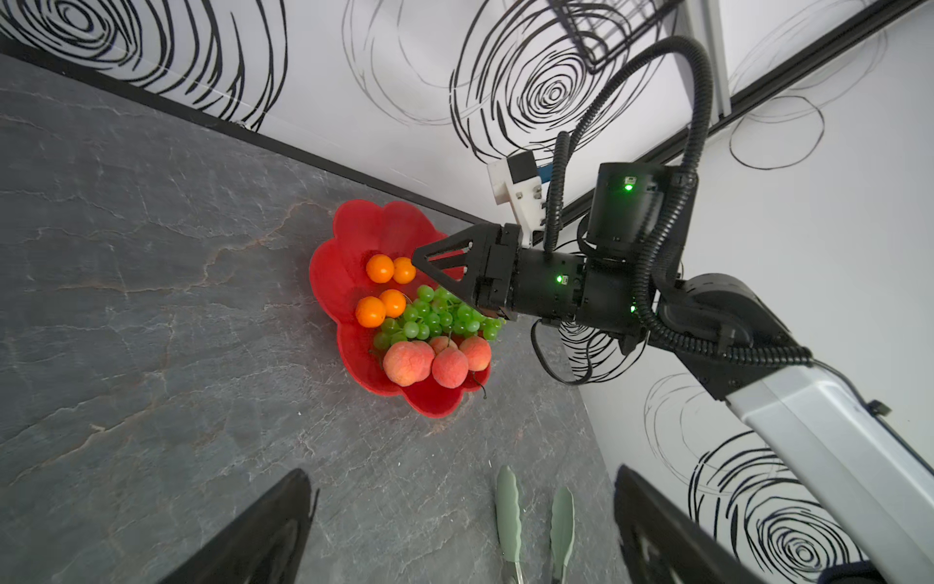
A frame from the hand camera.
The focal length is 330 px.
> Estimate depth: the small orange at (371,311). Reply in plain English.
I'd estimate 35.5cm.
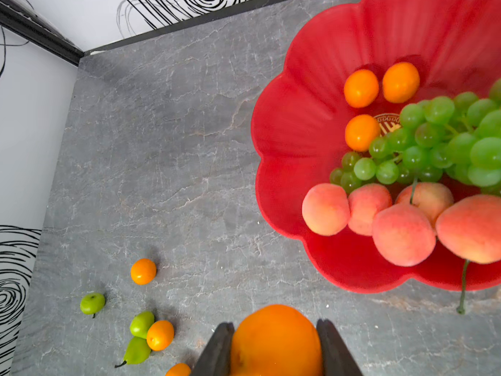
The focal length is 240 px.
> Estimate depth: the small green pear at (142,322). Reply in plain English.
I'd estimate 32.9cm.
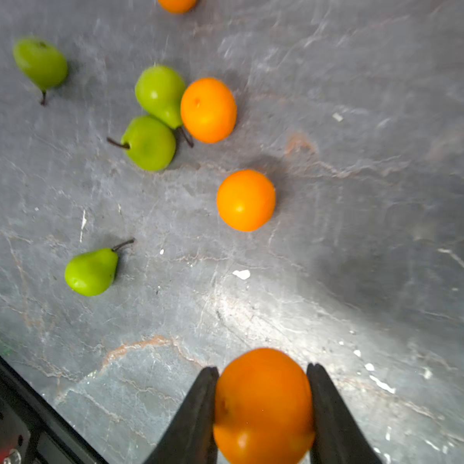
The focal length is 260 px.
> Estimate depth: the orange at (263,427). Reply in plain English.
I'd estimate 7.0cm.
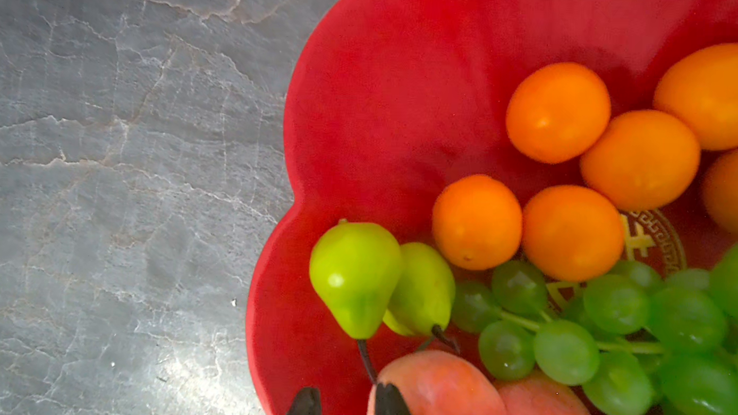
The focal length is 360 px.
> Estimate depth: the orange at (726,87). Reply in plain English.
I'd estimate 11.2cm.
